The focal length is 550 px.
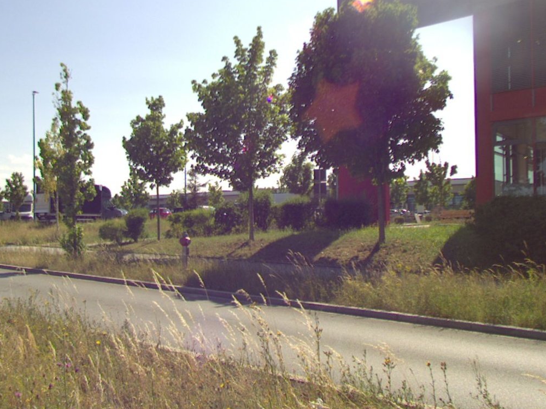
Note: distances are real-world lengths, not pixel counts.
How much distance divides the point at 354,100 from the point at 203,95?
24.3 feet

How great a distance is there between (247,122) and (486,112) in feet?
32.6

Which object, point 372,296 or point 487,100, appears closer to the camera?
point 372,296

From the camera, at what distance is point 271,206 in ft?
87.9

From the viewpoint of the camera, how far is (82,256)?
1457 cm

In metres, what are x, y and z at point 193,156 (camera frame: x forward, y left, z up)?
(20.72, 3.10, 1.78)

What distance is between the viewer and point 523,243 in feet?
46.3

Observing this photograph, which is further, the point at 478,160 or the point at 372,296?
the point at 478,160

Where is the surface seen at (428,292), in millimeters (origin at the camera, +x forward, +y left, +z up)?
(9072, -2446, -1373)

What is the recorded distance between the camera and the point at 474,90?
23471mm

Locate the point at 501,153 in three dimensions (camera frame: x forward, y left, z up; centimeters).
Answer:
(2822, -1105, 245)

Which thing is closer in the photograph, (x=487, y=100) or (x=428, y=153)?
(x=428, y=153)

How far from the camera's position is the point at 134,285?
1225cm

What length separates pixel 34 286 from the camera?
11703mm

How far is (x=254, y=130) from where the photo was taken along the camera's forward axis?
20436 mm

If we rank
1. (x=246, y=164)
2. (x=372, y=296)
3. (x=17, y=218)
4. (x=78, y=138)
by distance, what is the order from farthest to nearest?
(x=17, y=218), (x=246, y=164), (x=78, y=138), (x=372, y=296)

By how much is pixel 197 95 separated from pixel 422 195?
5335 cm

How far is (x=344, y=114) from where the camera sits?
620 inches

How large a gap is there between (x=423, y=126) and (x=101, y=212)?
31.6 m

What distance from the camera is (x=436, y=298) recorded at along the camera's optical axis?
9.08 metres

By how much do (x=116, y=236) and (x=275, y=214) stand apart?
25.1ft

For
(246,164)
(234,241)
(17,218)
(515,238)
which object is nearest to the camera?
(515,238)

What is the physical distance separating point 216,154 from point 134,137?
5.58 metres
